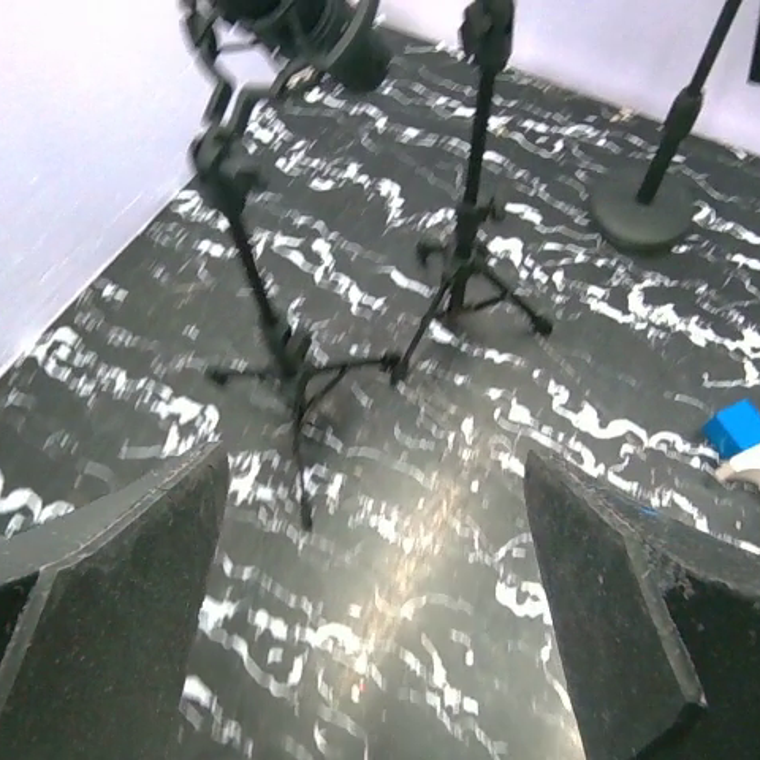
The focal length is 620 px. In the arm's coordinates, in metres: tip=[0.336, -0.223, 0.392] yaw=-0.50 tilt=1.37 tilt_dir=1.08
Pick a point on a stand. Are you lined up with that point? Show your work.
Stand: pixel (486, 30)
Where the gripper would land if lowered straight down: (395, 638)
Offset right in the image ≈ 0.054 m
Offset up in the image ≈ 0.270 m
Image right, in the arm's axes = (cos(yaw), sin(yaw)) = (cos(-0.50), sin(-0.50)) = (0.878, -0.479)
Image up, in the arm's axes = (-sin(yaw), cos(yaw)) = (0.479, 0.878)
Move = offset right · image right + offset up · image up = 0.054 · (0.878, -0.479) + 0.270 · (0.479, 0.878) = (0.177, 0.211) m
Target = tip + move = (0.336, -0.223) + (0.177, 0.211) = (0.513, -0.012) m
Distance to move = √(0.177² + 0.211²) = 0.275 m
Lined up (within 0.02 m)? 0.275 ≥ 0.02, so no
